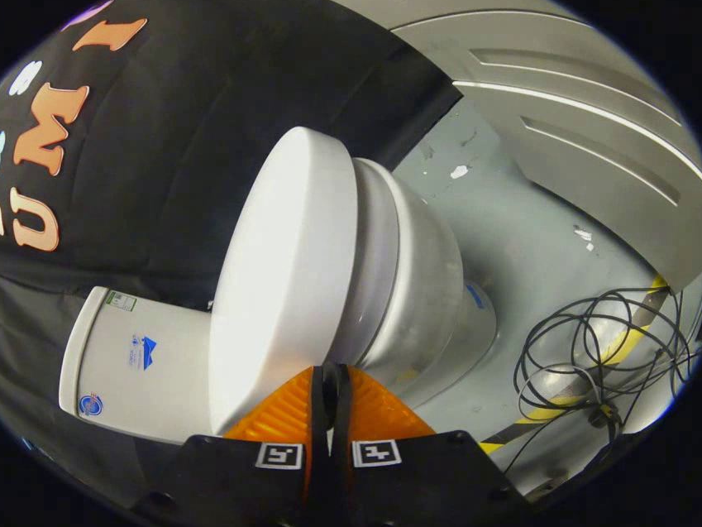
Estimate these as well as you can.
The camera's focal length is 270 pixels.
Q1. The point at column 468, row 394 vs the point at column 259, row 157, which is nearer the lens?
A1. The closer one is the point at column 468, row 394.

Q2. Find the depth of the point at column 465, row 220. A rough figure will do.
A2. Approximately 58 centimetres.

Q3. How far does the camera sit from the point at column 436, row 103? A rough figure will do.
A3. About 77 centimetres.

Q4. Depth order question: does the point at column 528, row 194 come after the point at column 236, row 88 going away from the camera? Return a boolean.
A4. false

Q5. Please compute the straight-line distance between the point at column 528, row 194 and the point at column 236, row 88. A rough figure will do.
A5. Roughly 84 centimetres.

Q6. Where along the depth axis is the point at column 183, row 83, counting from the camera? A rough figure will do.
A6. I'd estimate 51 centimetres.

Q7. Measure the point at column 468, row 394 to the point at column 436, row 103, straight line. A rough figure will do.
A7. The distance is about 99 centimetres.

